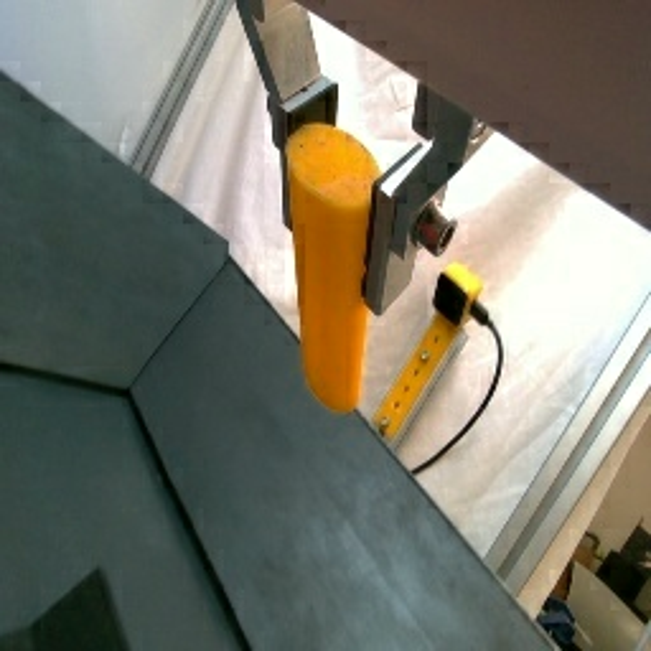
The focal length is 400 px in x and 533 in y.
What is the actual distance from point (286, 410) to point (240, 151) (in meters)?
0.484

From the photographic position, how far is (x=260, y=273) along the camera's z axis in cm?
67.0

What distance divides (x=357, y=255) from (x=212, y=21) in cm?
99.2

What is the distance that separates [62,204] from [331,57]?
55.8 centimetres

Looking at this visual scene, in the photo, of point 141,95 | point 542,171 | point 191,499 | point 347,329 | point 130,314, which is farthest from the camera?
point 141,95

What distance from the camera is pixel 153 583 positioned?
1.026 ft

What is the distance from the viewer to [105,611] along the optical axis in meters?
0.231

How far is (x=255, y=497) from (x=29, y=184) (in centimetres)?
32.0

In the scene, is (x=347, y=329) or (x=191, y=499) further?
(x=191, y=499)

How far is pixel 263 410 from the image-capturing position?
0.455 metres

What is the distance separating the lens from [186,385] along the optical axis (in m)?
0.469

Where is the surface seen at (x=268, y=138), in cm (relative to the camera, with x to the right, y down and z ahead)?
(-9.3, -26.7, 74.5)

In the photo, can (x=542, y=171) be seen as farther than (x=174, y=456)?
Yes

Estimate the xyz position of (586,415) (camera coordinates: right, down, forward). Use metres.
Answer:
(0.276, 0.067, 0.406)

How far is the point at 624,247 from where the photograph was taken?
0.457 m

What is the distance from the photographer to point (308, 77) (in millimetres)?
131

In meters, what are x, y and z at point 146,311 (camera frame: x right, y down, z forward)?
(-0.210, -0.016, 0.487)

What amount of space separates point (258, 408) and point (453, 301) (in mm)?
245

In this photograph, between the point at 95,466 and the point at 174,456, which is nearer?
the point at 95,466

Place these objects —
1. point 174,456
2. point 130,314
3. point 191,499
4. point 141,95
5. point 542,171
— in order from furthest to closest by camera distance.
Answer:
point 141,95 > point 542,171 > point 130,314 > point 174,456 > point 191,499

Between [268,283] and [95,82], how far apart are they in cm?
58.4

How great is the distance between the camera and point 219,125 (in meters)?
0.854

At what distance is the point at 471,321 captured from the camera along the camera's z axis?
1.722ft
